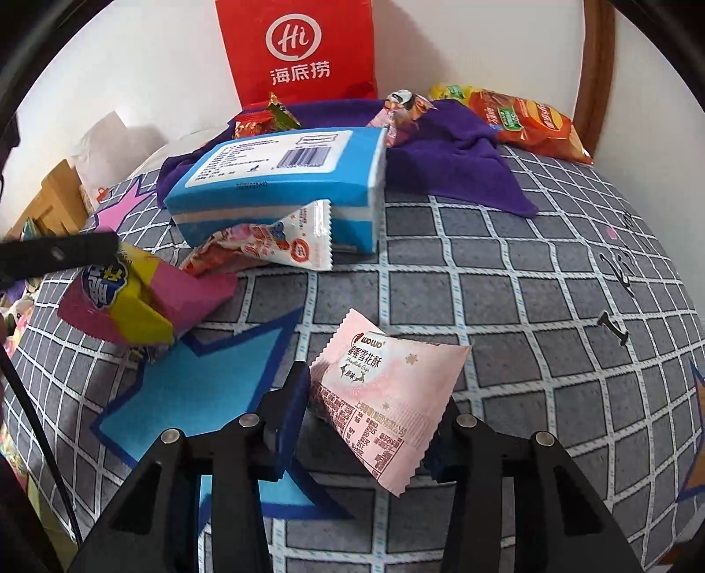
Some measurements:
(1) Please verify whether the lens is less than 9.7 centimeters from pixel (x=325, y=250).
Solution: no
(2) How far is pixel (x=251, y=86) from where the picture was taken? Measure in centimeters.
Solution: 31.2 centimeters or so.
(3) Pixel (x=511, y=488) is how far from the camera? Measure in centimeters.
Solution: Maybe 8.6 centimeters.
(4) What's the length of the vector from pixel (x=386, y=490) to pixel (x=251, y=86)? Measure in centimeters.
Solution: 51.3 centimeters or so.
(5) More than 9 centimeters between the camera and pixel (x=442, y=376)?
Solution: no
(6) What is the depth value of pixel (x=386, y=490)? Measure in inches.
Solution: Its depth is about 3.6 inches.
